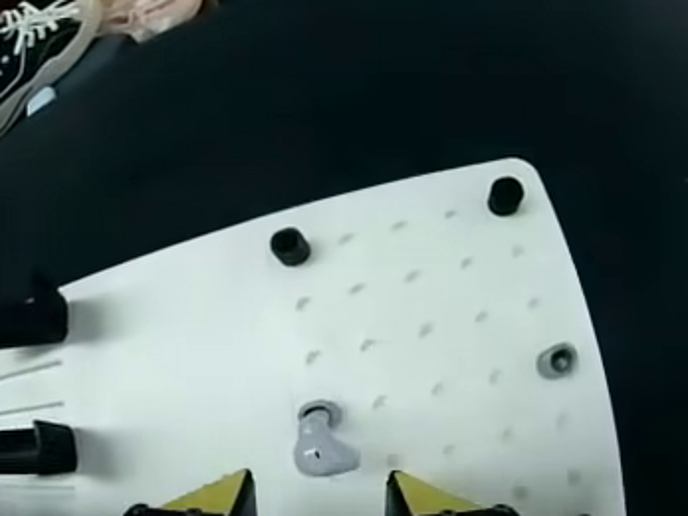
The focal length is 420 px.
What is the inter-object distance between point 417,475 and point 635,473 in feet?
0.28

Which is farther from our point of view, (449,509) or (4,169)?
(4,169)

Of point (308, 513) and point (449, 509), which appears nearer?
point (449, 509)

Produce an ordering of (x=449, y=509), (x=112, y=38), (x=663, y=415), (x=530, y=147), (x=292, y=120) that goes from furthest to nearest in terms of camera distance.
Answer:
1. (x=112, y=38)
2. (x=292, y=120)
3. (x=530, y=147)
4. (x=663, y=415)
5. (x=449, y=509)

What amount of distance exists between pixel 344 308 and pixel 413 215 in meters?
0.04

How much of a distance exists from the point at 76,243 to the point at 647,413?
0.28 metres

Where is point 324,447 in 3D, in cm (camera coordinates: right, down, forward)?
(-0.5, 4.8, 9.9)

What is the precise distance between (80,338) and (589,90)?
271 mm

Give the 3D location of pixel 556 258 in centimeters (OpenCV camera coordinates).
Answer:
(7.7, -0.2, 13.9)

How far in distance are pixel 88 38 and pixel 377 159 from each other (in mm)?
561

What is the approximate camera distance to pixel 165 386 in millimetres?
146

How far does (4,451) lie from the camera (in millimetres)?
120

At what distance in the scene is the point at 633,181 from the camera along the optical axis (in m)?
0.15

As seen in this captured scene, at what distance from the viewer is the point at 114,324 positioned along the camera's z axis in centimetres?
16.0

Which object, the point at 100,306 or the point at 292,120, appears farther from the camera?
the point at 292,120

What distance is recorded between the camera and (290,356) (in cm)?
14.2

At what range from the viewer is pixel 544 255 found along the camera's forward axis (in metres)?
0.14

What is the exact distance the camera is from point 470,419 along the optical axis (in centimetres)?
12.5

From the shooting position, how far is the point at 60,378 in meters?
0.16

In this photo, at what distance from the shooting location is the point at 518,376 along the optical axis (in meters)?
0.13

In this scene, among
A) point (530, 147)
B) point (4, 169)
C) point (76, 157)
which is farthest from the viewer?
point (4, 169)

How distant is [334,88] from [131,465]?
0.19 metres

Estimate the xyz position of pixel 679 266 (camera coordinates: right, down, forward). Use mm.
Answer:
(141, -2, 135)
